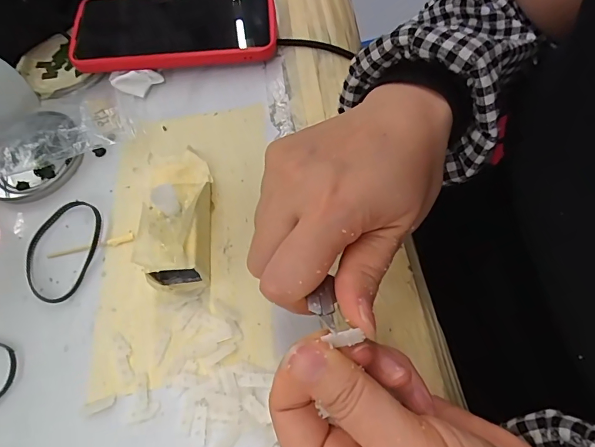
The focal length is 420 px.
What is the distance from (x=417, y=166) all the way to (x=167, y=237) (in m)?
0.145

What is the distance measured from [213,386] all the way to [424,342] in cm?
11.9

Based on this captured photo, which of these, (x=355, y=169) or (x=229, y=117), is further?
(x=229, y=117)

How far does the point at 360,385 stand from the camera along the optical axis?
0.511ft

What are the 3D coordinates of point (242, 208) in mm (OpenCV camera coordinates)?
(-38, -11, 284)

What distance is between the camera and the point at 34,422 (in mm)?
235

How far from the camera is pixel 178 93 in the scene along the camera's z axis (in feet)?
1.110

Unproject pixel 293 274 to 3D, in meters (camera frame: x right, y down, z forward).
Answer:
(-0.002, 0.020, 0.166)

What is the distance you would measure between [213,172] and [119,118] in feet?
0.294

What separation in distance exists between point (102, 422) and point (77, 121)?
8.51 inches

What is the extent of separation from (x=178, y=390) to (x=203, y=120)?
0.193 meters

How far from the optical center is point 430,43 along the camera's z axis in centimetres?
20.8

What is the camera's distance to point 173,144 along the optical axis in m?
0.312

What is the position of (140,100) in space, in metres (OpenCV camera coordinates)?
(-0.129, -0.101, 0.332)

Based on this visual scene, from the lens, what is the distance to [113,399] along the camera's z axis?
0.777 ft

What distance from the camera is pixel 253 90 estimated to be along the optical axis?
333 mm

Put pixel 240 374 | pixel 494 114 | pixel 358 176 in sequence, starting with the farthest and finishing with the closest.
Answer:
pixel 240 374, pixel 494 114, pixel 358 176

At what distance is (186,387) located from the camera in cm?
23.4

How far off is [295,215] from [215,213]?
0.396 ft

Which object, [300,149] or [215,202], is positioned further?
[215,202]

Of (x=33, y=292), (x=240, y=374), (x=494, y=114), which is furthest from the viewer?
(x=33, y=292)

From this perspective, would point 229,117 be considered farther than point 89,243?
Yes

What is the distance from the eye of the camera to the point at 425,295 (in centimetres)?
25.4
